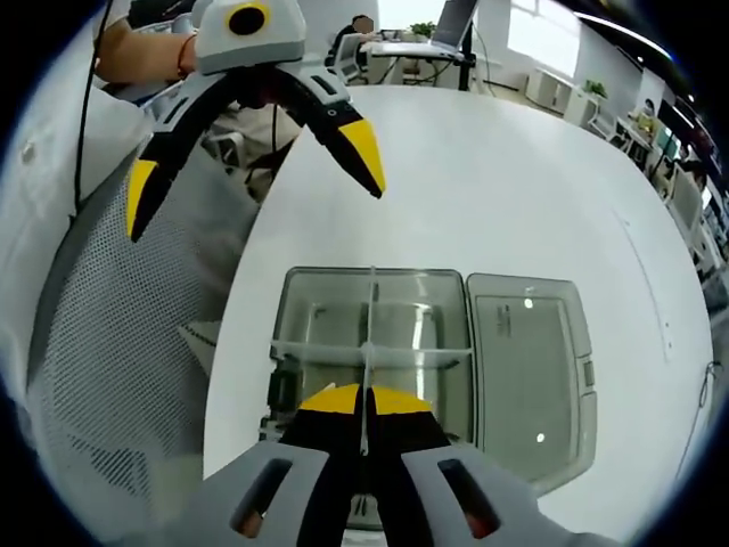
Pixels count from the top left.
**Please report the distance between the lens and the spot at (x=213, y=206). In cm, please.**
Roughly 21.3 cm

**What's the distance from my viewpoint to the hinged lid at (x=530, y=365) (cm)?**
Roughly 13.3 cm

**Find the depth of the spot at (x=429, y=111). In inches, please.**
Roughly 15.3 in

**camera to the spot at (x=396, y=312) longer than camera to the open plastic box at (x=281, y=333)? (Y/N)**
Y

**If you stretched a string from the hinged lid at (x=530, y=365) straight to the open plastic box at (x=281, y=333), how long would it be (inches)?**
Roughly 6.7 in

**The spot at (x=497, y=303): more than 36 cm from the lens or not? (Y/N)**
N

